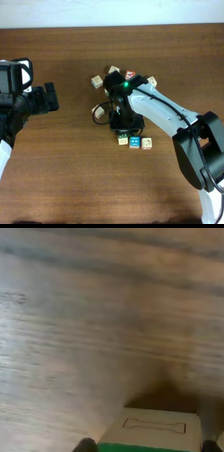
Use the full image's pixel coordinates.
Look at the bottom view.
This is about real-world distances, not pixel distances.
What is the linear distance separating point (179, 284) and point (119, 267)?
0.059 ft

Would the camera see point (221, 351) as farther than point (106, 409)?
No

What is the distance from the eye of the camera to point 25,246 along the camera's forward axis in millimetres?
94

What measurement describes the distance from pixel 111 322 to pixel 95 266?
0.018 metres

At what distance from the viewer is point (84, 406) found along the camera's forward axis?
0.409 feet

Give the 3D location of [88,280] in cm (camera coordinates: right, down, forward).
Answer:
(-0.7, -1.8, 9.5)

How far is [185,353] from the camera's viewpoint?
0.330 ft

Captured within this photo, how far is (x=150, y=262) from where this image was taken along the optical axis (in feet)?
0.287

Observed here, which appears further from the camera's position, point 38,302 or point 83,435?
point 83,435

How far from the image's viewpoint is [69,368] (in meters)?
0.116

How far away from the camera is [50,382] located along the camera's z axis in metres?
0.122

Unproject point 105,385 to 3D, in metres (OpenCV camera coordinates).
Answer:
(-0.002, 0.016, 0.116)

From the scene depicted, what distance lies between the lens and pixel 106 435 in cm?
9.1

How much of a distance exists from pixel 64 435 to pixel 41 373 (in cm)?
3.3

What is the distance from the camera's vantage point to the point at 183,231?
0.266ft

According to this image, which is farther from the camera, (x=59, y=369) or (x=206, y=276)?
(x=59, y=369)
